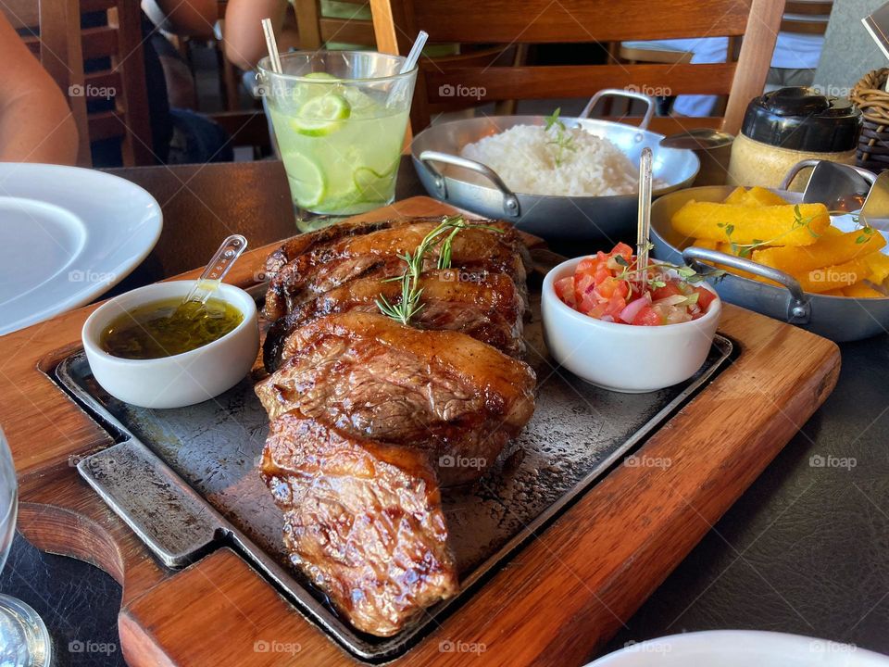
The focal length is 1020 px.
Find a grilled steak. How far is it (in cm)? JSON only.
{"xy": [389, 403], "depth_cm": 41.1}
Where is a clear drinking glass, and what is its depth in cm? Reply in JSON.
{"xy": [337, 129], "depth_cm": 61.6}
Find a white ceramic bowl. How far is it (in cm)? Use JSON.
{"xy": [624, 343], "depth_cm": 46.9}
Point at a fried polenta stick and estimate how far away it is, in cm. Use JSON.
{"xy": [753, 223], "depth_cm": 56.4}
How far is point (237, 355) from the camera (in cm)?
47.7
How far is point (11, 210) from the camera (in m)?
0.629
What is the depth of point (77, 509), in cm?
41.3
